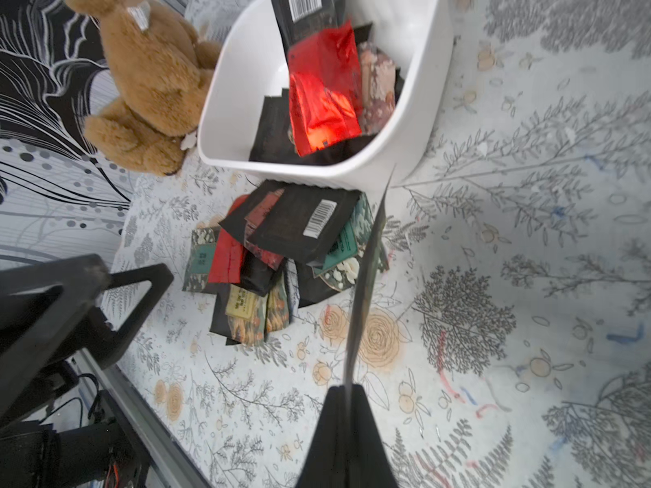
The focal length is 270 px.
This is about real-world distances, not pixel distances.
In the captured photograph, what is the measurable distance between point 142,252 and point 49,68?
370mm

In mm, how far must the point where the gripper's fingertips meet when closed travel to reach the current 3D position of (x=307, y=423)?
151

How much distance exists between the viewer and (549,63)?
0.525 feet

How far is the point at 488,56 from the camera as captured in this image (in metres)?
0.19

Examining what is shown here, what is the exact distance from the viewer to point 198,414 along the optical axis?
12.34 inches

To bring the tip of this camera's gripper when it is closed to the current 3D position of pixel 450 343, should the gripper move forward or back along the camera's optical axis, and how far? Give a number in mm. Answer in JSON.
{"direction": "forward", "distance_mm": 72}

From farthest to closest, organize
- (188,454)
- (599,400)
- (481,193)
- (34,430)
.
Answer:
(34,430), (188,454), (481,193), (599,400)

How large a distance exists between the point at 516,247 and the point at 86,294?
8.83 inches

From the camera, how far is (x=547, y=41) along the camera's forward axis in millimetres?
163

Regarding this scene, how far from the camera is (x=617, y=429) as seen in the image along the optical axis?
116mm

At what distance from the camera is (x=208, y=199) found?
1.293 ft

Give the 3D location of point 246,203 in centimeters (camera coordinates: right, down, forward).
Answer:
(-8.1, -4.0, 29.5)

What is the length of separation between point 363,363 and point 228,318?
0.529 ft

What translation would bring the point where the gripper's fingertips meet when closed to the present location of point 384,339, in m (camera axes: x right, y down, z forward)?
(0.035, 0.013, 0.099)

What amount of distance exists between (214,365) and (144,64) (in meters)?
0.34

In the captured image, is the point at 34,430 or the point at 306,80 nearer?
the point at 306,80

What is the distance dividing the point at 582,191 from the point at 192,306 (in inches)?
15.70

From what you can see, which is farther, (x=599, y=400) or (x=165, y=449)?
(x=165, y=449)

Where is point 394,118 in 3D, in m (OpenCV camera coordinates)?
(0.038, -0.064, 0.146)

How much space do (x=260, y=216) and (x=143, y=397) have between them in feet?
1.06

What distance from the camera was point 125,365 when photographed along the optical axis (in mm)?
457

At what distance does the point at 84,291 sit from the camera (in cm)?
13.4

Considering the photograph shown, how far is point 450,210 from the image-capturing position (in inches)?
7.16

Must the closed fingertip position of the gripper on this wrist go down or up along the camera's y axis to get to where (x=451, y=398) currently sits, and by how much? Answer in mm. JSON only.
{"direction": "down", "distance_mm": 37}

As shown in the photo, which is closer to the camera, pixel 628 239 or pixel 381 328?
pixel 628 239

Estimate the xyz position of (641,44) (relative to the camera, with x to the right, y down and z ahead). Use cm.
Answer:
(17.0, -10.0, 13.4)

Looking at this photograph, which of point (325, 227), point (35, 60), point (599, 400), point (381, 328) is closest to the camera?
point (599, 400)
